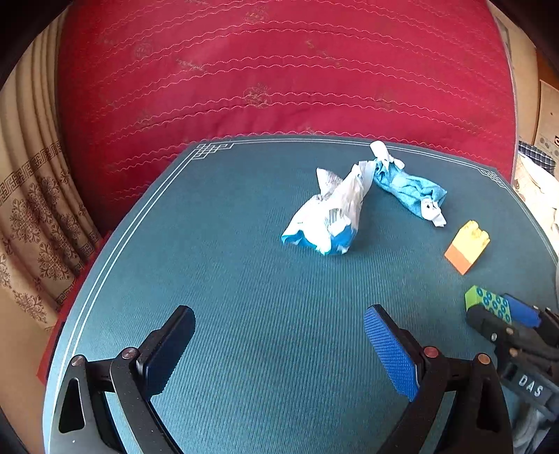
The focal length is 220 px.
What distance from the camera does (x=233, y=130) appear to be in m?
0.469

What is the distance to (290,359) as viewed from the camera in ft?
0.433

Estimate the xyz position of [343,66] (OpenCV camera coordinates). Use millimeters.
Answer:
(147, -423, 360)

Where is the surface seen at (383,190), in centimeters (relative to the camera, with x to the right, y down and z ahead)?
(13.4, -7.3, 25.2)

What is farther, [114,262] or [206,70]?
[206,70]

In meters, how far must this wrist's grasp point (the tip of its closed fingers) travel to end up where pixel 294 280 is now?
0.046

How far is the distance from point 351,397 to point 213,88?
1.914 feet

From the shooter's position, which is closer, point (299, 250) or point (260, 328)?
point (260, 328)

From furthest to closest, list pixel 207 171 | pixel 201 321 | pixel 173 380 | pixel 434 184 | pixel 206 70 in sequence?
pixel 206 70 > pixel 207 171 > pixel 434 184 > pixel 201 321 > pixel 173 380

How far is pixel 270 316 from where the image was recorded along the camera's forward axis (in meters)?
0.155

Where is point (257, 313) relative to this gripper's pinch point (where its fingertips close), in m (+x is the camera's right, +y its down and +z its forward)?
(-0.017, 0.016, 0.027)

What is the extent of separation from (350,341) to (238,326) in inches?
3.25

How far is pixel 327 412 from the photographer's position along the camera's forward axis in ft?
0.341

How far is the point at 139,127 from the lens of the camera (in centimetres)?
42.7

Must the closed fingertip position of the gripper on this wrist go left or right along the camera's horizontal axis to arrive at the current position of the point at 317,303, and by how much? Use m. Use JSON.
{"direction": "right", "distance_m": 0.029}

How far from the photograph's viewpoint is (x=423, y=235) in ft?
0.649

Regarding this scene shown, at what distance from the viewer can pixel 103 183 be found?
53.2 centimetres

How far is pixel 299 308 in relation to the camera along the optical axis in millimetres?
158

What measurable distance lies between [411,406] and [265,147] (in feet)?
1.285

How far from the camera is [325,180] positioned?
0.207 meters

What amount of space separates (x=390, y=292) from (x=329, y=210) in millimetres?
84

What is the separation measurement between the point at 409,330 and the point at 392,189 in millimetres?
163

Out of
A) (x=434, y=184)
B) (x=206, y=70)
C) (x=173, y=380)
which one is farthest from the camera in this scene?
(x=206, y=70)

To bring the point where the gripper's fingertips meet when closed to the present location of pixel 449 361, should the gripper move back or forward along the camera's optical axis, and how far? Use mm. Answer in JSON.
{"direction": "back", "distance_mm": 76}

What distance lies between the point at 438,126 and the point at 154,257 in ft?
2.240

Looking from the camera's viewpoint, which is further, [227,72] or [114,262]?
[227,72]

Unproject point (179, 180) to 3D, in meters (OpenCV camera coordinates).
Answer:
(-0.161, -0.105, 0.305)
